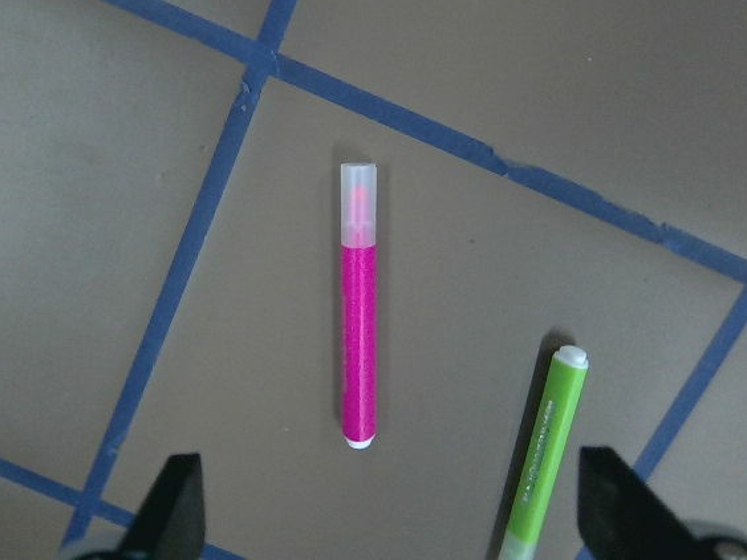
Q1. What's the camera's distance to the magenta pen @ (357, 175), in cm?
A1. 26.3 centimetres

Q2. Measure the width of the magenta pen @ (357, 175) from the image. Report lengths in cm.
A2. 1.5 centimetres

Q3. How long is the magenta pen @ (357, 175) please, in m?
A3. 0.132 metres

